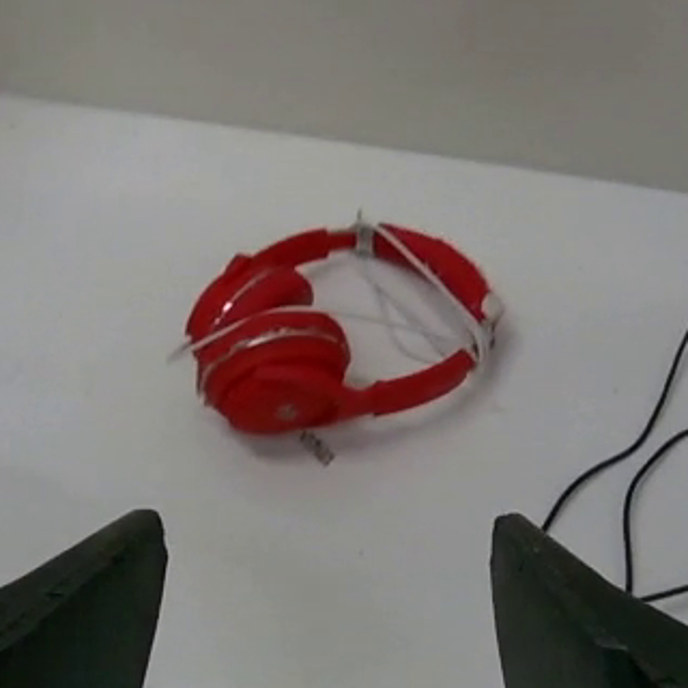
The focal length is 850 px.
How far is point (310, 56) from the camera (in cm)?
67.6
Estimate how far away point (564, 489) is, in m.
0.479
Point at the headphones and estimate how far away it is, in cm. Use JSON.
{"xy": [274, 355], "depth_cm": 47.9}
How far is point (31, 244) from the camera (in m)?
0.697
